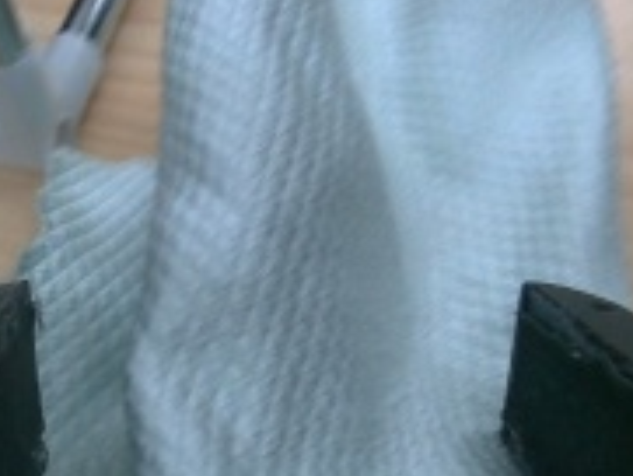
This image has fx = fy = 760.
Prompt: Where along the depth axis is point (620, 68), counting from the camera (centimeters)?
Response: Roughly 16.0cm from the viewpoint.

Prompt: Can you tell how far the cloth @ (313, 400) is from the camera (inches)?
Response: That's 3.5in.

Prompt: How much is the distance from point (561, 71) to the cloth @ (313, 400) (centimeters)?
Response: Somewhere around 8.6cm.

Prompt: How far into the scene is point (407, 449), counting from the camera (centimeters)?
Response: The camera is 9.4cm from point (407, 449).

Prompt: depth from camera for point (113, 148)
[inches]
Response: Estimated at 5.5in.

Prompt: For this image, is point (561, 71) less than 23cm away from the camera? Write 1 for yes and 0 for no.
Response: 1

